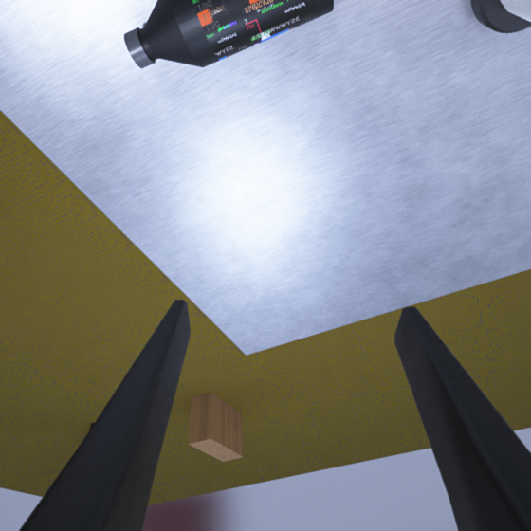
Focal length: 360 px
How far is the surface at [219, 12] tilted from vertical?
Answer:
81 deg
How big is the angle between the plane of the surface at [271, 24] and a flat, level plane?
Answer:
33 deg
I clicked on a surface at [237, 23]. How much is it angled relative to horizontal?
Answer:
11 deg
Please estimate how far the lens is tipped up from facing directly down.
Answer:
46 deg
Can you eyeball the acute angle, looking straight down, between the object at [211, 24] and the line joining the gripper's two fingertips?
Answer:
21 deg
